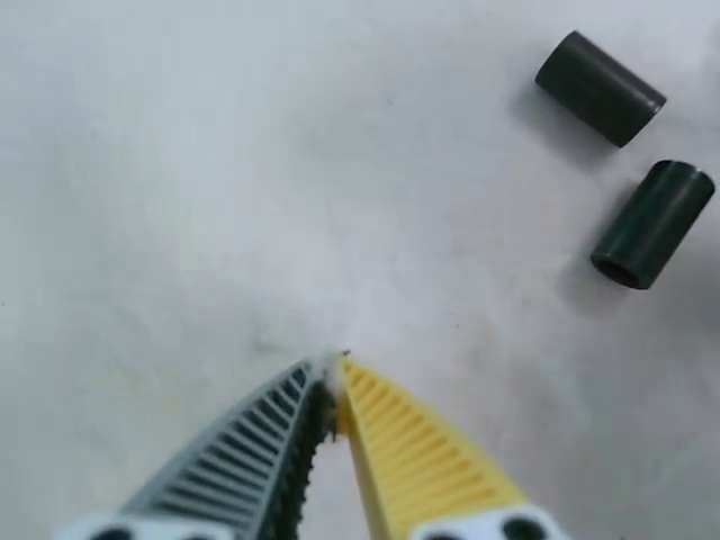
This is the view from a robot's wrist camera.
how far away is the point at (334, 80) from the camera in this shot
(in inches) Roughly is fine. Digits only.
7
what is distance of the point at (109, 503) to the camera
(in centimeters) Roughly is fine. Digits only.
16
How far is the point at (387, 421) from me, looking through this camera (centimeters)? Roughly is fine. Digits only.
10
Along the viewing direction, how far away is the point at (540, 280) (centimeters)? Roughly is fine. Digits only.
16
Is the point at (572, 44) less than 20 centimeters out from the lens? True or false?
true
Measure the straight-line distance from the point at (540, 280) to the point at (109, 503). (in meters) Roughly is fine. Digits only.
0.15
